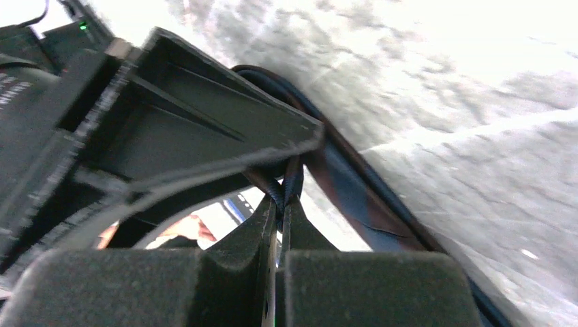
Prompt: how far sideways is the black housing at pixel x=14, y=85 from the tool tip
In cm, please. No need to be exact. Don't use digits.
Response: Left by eleven centimetres

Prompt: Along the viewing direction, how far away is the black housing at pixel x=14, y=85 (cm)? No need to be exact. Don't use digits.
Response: Twelve centimetres

